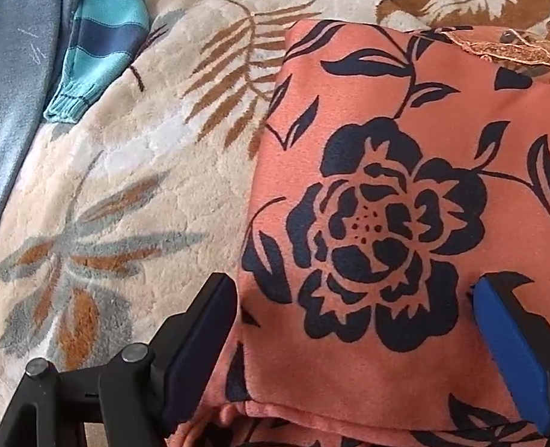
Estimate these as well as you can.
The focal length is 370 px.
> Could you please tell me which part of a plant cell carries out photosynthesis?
The chloroplast
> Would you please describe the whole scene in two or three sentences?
A folded orange fabric with a dark flower and leaf print lies on a cream, leaf-patterned blanket. Part of a turquoise striped garment and some grey-blue fabric can be seen at the upper left. Two gripper fingers reach in from the bottom of the view, one black and one with a blue surface.
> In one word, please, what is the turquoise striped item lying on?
Blanket
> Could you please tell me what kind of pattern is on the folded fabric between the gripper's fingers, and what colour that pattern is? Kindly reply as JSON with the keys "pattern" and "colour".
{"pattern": "floral", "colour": "black"}
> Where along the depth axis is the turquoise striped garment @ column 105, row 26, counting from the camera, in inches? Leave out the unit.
11.4
